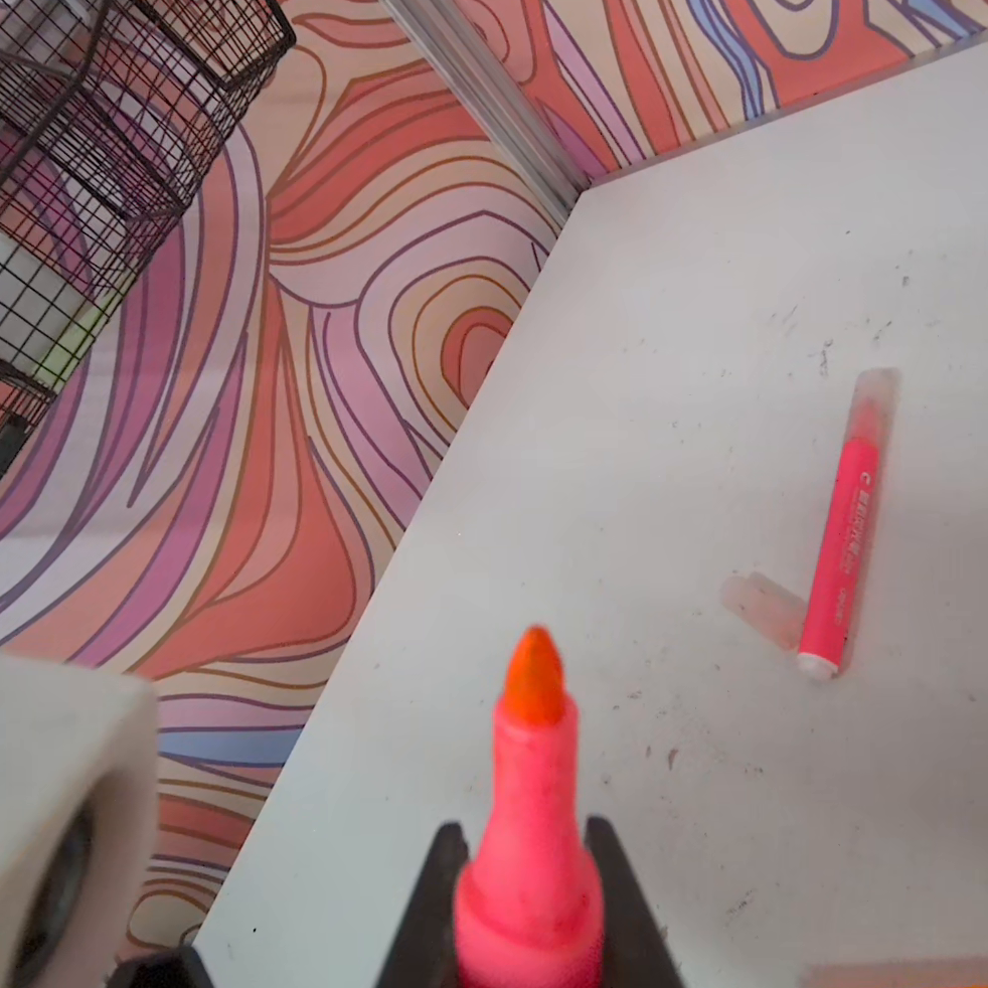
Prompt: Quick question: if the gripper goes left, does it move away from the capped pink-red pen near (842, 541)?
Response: yes

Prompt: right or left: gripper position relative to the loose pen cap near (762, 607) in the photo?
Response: left

